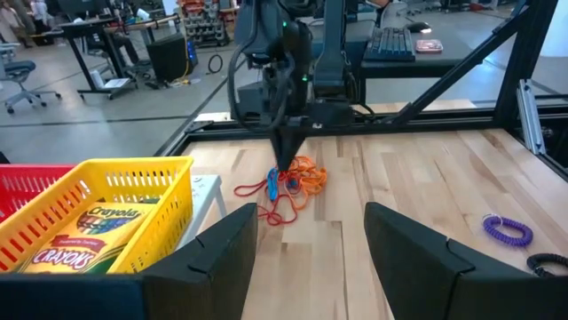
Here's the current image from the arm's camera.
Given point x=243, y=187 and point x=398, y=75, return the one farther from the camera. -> point x=398, y=75
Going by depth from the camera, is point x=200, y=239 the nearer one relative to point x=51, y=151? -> yes
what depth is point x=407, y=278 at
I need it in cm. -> 7.6 centimetres
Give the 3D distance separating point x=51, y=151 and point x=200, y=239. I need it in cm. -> 365.4 centimetres
